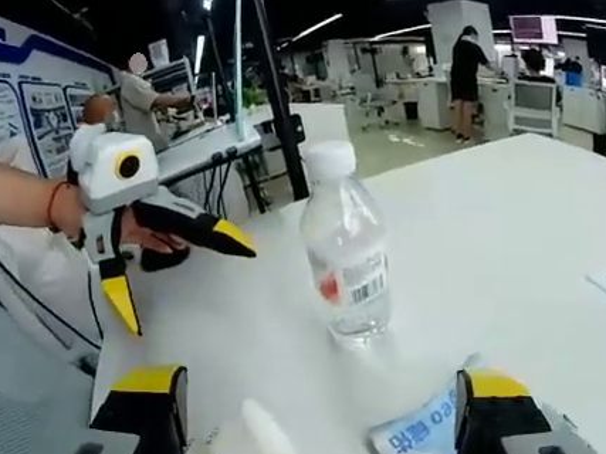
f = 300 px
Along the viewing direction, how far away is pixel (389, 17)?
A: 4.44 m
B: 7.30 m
A: 4.44 m
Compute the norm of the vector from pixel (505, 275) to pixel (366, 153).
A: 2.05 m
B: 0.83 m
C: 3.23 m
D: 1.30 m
C: 3.23 m
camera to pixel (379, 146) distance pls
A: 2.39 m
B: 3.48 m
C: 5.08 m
B: 3.48 m
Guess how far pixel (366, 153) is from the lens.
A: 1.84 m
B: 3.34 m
B: 3.34 m
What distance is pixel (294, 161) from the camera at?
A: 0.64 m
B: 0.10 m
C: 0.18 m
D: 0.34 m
A: 0.64 m
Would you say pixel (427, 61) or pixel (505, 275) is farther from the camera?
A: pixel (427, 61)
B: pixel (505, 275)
A: pixel (427, 61)
